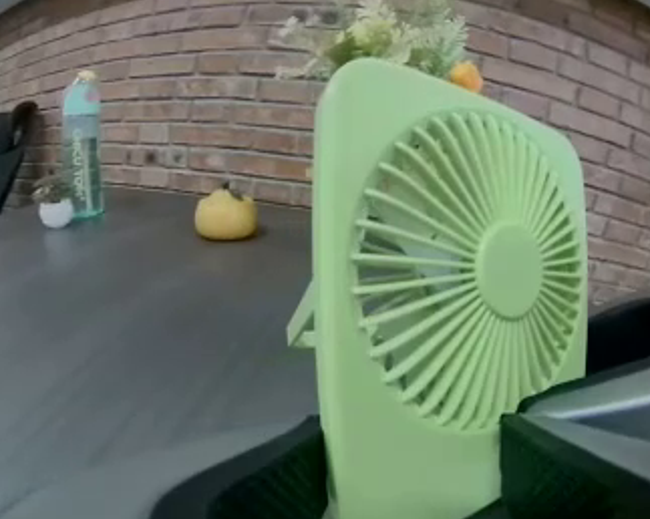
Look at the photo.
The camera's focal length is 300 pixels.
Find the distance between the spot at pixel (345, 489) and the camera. 74mm.
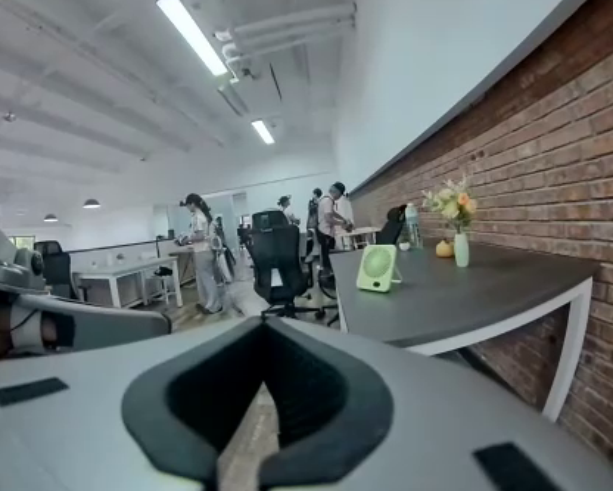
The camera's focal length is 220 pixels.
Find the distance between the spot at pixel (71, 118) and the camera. 2269mm.
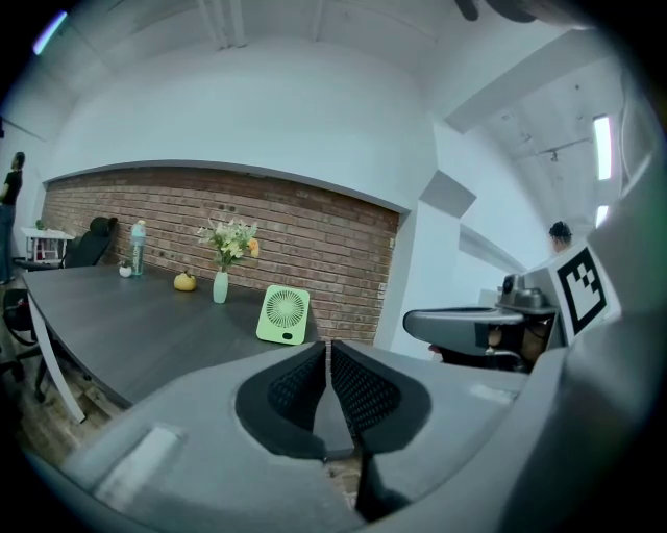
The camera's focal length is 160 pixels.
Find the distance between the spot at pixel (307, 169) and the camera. 778mm.
